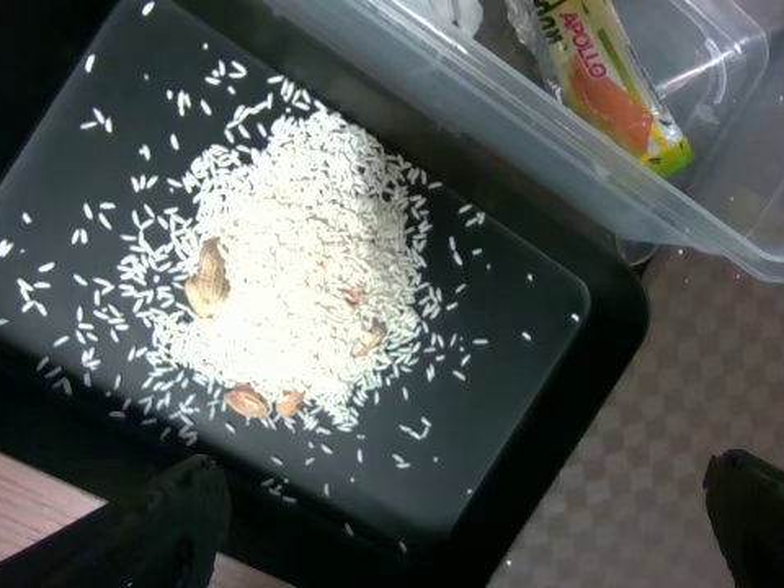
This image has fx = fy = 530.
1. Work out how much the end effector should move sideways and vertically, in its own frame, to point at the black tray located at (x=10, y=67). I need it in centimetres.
17.0 centimetres left, then 6.2 centimetres up
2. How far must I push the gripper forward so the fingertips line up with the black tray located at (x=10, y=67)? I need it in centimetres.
14.4 centimetres
